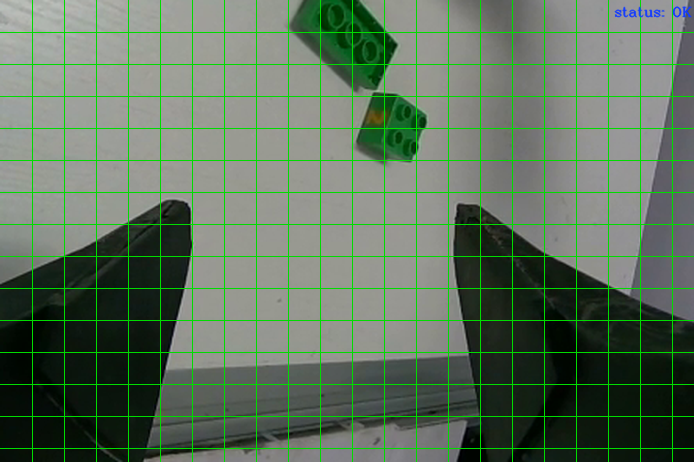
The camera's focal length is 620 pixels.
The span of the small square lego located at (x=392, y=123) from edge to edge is 37 millimeters.
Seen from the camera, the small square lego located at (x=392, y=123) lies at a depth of 353 millimeters.
